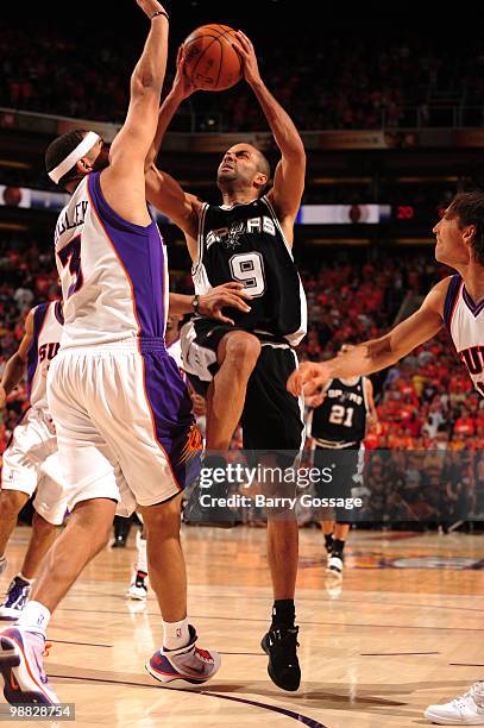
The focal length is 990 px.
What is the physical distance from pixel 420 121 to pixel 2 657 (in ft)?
77.5

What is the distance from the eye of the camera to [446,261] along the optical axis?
4426 mm

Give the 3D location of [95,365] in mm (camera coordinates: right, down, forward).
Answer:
(-588, 7, 3961)

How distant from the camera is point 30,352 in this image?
6617 mm

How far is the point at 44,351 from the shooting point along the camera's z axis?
6.54 metres

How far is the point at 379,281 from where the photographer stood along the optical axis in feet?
79.0

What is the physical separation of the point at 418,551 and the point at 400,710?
25.1ft

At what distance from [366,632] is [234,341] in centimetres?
253

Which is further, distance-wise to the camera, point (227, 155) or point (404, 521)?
point (404, 521)

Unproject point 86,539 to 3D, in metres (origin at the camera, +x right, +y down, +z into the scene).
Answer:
(-0.60, 0.67, 3.78)

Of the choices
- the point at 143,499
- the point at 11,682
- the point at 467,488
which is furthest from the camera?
the point at 467,488

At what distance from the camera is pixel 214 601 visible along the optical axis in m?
7.52

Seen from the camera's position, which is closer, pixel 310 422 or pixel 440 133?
pixel 310 422

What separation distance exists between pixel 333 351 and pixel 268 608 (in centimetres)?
1345

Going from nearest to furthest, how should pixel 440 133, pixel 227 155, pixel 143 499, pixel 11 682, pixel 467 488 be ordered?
1. pixel 11 682
2. pixel 143 499
3. pixel 227 155
4. pixel 467 488
5. pixel 440 133

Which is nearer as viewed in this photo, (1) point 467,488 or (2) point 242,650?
(2) point 242,650

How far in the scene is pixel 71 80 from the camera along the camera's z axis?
26.7 m

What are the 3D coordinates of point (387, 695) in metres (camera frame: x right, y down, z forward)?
(0.66, 1.50, 4.47)

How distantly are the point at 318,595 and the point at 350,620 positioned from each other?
4.19ft

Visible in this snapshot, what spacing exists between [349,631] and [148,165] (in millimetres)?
3210

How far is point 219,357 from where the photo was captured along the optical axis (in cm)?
467

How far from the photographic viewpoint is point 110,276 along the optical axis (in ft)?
13.2

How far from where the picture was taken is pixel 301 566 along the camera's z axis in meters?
10.1
